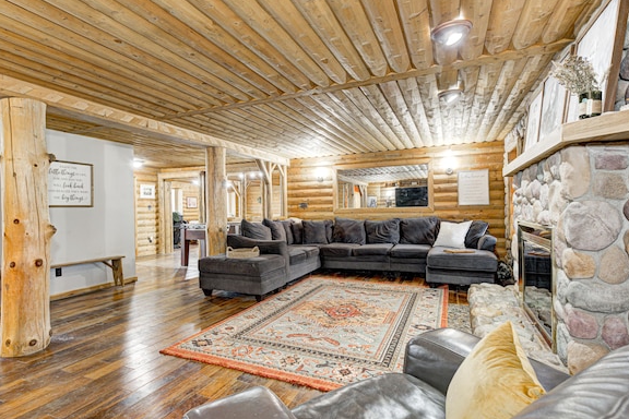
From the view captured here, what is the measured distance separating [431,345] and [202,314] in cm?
288

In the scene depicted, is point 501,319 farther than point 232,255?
No

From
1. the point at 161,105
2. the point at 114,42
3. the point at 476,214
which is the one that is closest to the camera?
the point at 114,42

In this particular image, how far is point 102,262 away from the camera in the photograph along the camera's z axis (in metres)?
4.83

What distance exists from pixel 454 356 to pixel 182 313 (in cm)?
318

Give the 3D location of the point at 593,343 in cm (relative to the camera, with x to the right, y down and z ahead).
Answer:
(158, 76, 183)

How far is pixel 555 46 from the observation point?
2.49 meters

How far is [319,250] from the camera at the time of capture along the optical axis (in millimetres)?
5687

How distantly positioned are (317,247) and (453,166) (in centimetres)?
315

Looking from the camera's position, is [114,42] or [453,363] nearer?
[453,363]

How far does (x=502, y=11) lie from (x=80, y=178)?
5257mm

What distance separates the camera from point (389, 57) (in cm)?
266

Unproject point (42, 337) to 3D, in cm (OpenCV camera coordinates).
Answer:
(-234, 110, 273)

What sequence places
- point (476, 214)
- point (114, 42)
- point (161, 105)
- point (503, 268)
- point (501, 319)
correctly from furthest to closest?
point (476, 214)
point (503, 268)
point (161, 105)
point (501, 319)
point (114, 42)

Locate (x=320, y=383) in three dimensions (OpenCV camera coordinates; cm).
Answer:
(4, 116, 214)

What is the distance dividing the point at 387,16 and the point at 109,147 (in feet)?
15.2

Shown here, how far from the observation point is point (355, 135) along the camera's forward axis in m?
5.50

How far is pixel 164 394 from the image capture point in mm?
2058

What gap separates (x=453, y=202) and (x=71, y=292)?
21.4 feet

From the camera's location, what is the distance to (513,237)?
4632 millimetres

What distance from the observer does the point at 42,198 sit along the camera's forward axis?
2812mm

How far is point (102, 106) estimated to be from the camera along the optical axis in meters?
3.56
